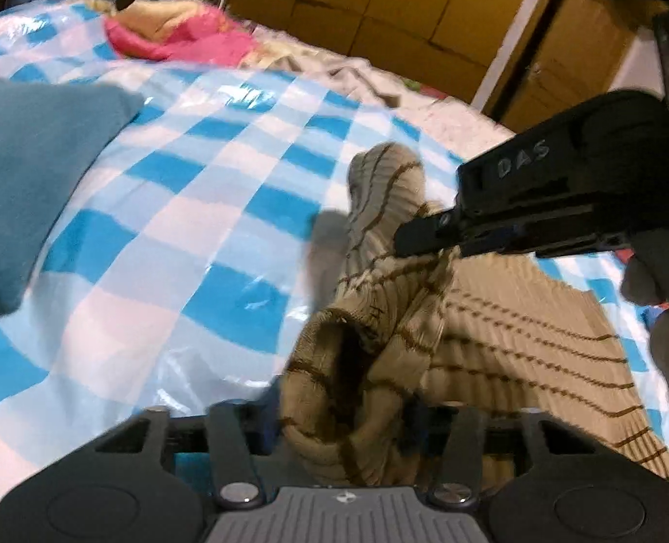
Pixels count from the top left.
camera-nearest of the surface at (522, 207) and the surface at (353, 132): surface at (522, 207)
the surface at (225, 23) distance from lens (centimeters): 73.3
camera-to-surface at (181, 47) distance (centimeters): 59.3
